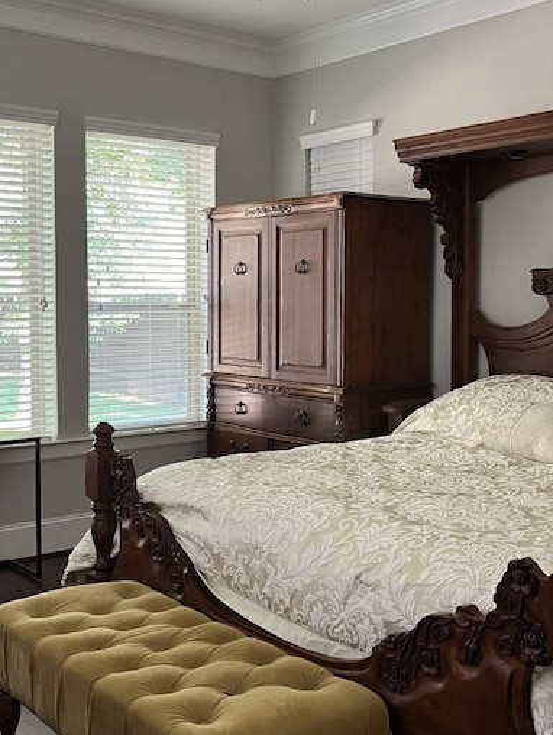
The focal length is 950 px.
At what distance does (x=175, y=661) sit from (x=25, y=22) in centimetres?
353

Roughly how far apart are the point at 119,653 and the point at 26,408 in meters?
2.70

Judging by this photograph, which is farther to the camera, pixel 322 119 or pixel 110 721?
pixel 322 119

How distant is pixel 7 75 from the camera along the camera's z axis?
4.64 m

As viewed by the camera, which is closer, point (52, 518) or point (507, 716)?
point (507, 716)

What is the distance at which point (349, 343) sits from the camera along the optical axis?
4.48 meters

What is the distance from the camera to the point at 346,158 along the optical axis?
209 inches

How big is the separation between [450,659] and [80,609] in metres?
1.13

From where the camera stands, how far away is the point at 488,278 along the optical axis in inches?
180

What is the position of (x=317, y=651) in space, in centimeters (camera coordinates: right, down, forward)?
(11, 74, 250)

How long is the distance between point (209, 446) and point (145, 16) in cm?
238

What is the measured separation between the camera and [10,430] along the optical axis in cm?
478

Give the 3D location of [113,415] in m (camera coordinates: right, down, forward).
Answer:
(-0.89, 0.26, 5.18)

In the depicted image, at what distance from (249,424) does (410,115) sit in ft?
5.96

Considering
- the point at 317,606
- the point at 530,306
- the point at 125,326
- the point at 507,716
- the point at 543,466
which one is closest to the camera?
the point at 507,716

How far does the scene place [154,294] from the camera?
17.5ft

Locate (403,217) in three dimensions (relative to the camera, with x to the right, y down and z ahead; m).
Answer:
(0.62, -0.73, 4.66)

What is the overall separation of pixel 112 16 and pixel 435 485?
3223 mm

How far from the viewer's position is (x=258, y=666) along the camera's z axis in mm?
2307

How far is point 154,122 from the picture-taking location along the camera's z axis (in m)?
5.19

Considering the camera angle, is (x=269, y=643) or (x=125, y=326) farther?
(x=125, y=326)

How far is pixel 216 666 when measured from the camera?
227cm

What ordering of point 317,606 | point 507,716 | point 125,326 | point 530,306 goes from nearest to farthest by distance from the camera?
1. point 507,716
2. point 317,606
3. point 530,306
4. point 125,326
